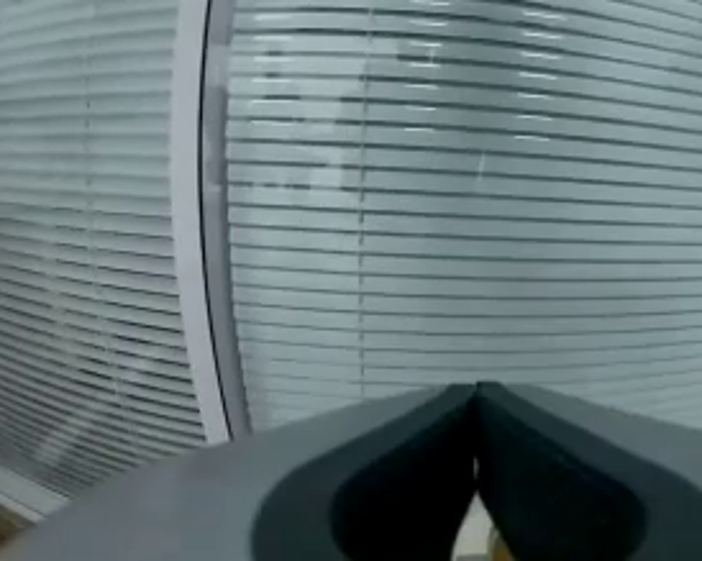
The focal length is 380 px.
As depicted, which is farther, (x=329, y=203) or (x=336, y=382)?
(x=336, y=382)

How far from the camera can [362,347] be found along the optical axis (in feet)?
1.426

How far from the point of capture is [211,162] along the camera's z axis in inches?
14.75

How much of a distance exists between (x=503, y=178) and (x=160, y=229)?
358mm

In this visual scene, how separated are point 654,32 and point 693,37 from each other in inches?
1.94

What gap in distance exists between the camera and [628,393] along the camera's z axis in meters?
0.403

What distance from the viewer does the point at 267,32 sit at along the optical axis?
0.325 m

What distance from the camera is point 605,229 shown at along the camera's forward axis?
0.336 m

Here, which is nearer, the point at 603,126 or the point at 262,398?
the point at 603,126

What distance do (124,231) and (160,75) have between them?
0.170 metres

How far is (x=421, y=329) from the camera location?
414 mm

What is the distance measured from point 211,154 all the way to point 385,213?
180 millimetres

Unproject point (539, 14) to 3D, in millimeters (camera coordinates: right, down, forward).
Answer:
(162, -244, 270)

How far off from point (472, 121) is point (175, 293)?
1.185 ft

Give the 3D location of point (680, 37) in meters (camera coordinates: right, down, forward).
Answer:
(0.318, -0.238, 0.241)

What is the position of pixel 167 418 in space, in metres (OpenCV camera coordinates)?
(-0.239, 0.180, 0.508)

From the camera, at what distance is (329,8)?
30.7 centimetres

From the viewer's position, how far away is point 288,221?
1.298 feet

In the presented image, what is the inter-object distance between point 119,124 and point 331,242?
257 millimetres

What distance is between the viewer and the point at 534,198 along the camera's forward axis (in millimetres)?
341

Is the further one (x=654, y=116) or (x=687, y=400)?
(x=687, y=400)
